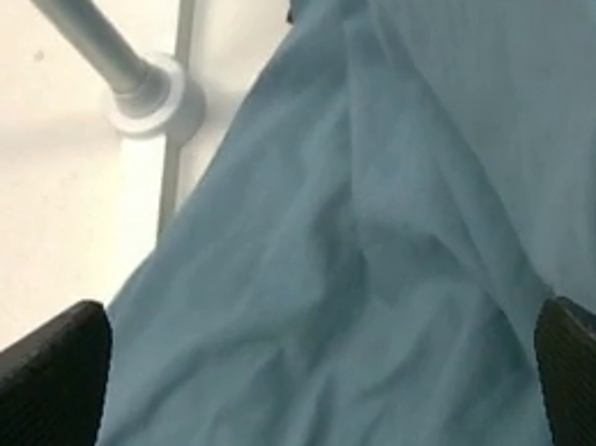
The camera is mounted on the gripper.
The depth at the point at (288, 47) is 50 cm.
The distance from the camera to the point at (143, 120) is 54 cm.
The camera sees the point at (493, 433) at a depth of 40 cm.
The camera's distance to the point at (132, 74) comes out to 52 cm.
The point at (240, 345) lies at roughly 45 cm from the camera.
